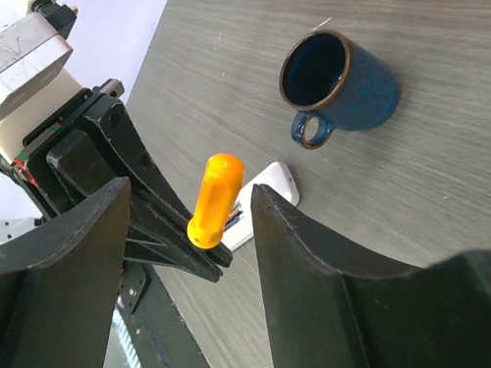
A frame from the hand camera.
If the image were rotated by four quarter turns, would the dark blue mug sit on the right or left?
right
Is the dark blue mug closer to the image's left edge than to its right edge?
no
